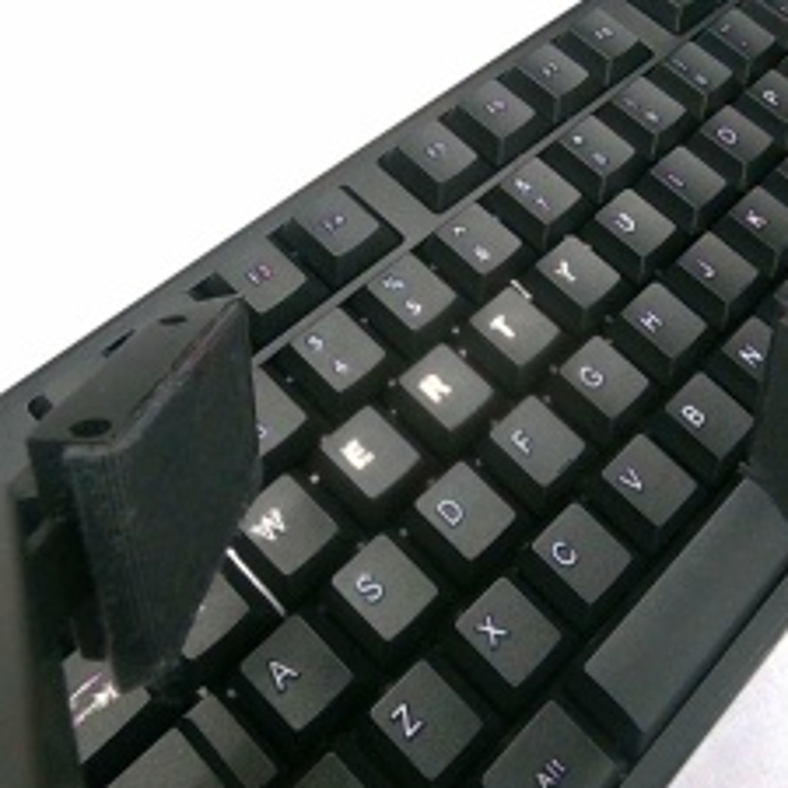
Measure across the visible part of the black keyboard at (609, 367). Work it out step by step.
Physical size ≈ 13.0 cm
Edge pixels: (431, 105), (783, 624)
Size in the image = √((783 − 431)² + (624 − 105)²) = 627 px
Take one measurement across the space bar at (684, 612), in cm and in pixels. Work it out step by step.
Physical size ≈ 1.6 cm
Edge pixels: (652, 584), (724, 646)
Size in the image = √((724 − 652)² + (646 − 584)²) = 95 px
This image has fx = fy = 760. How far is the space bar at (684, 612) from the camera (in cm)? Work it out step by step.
Depth = focal length × physical size / size in the image = 760 × 1.6 / 95 = 12.8 cm
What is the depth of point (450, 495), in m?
0.132
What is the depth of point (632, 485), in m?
0.136
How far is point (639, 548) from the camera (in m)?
0.136
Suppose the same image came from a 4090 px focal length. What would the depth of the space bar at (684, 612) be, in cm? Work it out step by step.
Depth = focal length × physical size / size in the image = 4090 × 1.6 / 95 = 68.9 cm
